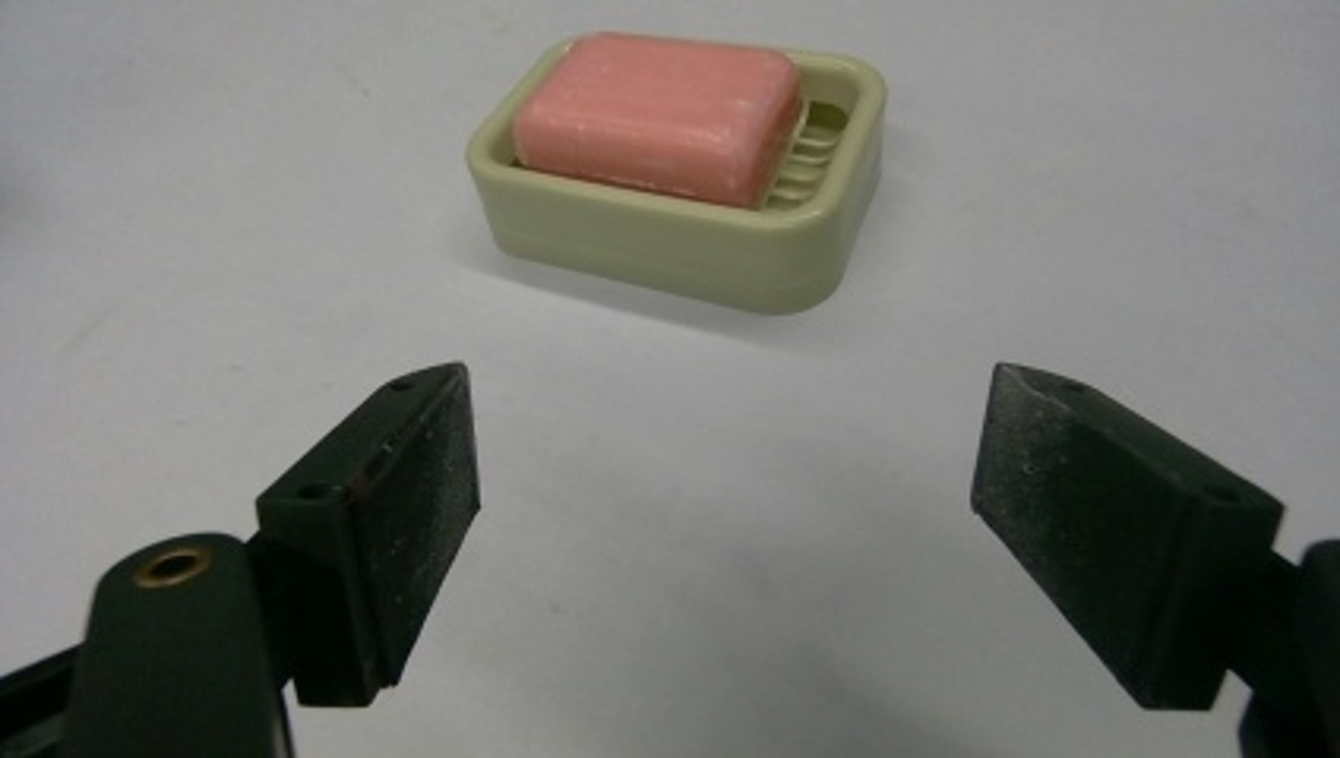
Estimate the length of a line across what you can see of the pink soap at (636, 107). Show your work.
True span ~ 7.8 cm
Endpoints: (535, 90), (787, 134)
Span in pixels = sqrt((787 - 535)**2 + (134 - 90)**2) = 256 px
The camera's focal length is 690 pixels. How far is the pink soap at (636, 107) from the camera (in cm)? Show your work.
Depth = focal length * true span / span in pixels = 690 * 7.8 / 256 = 21.0 cm
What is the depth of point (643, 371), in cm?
20.0
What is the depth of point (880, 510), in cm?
16.7
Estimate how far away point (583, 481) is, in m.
0.18
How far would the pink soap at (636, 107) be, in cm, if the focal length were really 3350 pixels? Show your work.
Depth = focal length * true span / span in pixels = 3350 * 7.8 / 256 = 102.1 cm
